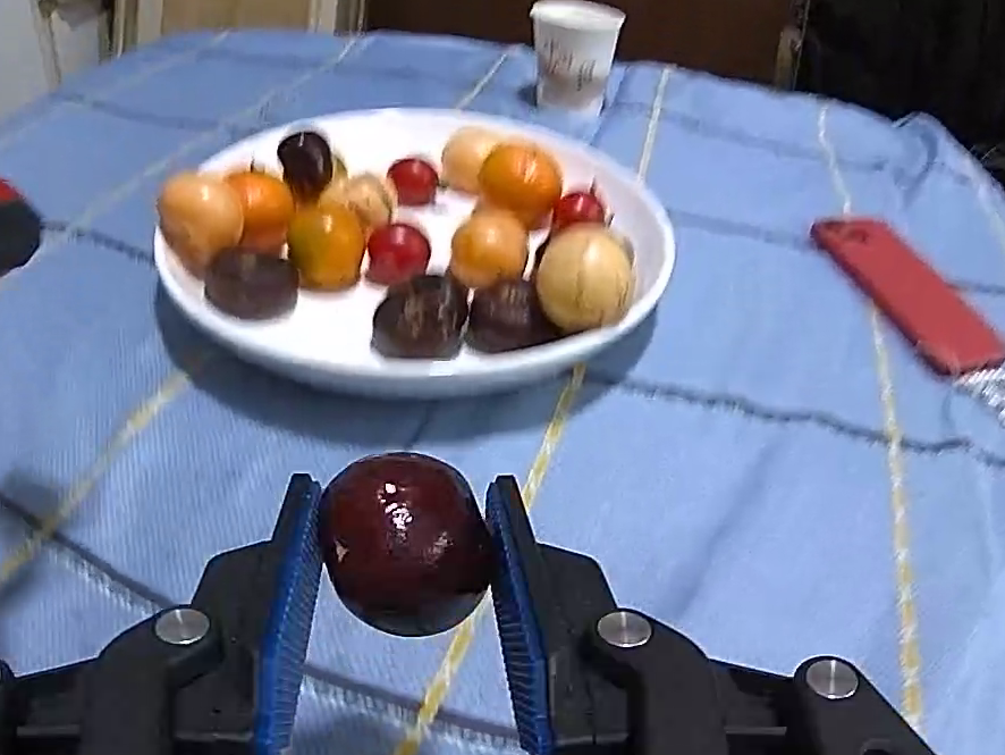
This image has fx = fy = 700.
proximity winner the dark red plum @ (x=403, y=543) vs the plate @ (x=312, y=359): The dark red plum.
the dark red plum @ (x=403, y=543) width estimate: 3 cm.
